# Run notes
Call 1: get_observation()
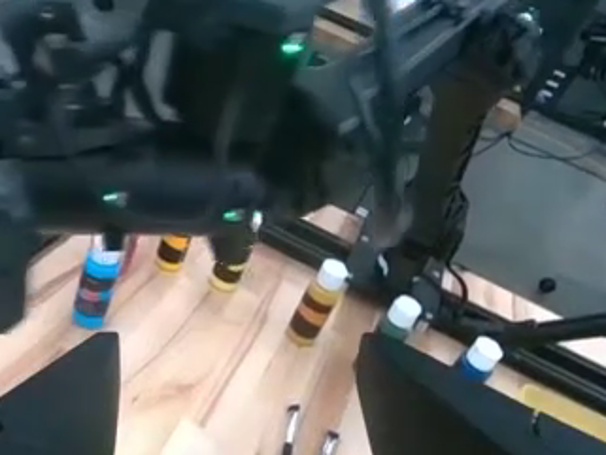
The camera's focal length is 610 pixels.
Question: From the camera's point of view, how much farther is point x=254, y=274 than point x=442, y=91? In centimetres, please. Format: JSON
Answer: {"estimate_cm": 18.8}

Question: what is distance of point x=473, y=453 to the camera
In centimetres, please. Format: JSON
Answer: {"estimate_cm": 7.7}

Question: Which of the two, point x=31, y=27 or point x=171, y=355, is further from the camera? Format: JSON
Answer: {"estimate": "point x=171, y=355"}

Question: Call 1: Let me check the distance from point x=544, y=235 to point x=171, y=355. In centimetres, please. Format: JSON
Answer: {"estimate_cm": 297.7}

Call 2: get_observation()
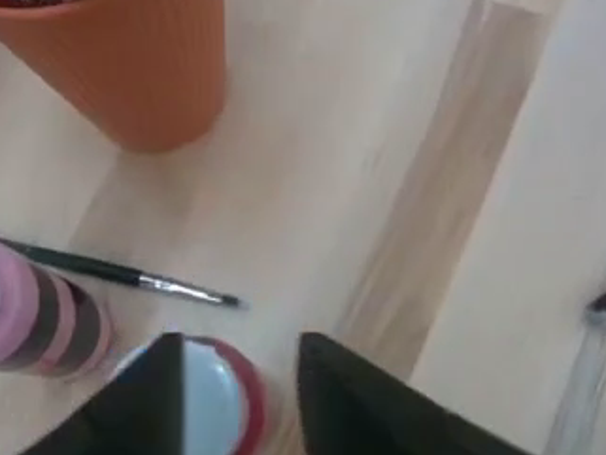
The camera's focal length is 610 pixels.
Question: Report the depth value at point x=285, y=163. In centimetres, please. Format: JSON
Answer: {"estimate_cm": 23.2}

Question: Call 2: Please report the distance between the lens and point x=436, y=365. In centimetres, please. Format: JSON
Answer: {"estimate_cm": 21.1}

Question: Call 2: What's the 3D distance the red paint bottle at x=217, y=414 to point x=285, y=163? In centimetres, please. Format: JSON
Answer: {"estimate_cm": 13.8}

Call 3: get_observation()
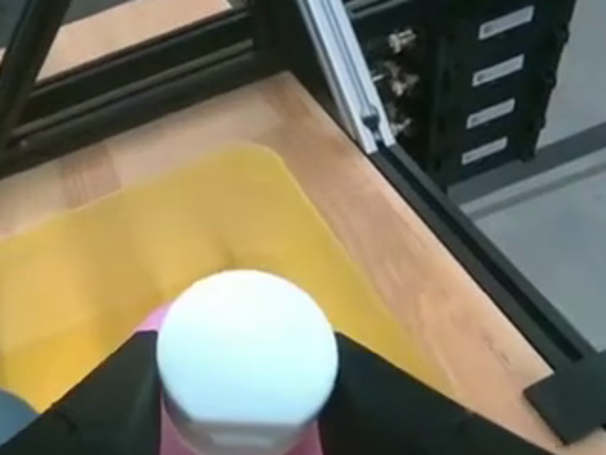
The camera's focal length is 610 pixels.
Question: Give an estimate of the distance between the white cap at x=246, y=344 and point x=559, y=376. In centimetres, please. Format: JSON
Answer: {"estimate_cm": 20.8}

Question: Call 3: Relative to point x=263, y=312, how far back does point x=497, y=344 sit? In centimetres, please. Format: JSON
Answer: {"estimate_cm": 18.7}

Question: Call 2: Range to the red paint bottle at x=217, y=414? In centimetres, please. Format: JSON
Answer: {"estimate_cm": 10.7}

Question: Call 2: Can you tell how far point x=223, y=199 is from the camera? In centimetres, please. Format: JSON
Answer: {"estimate_cm": 22.9}

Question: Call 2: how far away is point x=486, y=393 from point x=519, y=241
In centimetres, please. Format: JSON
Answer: {"estimate_cm": 5.3}

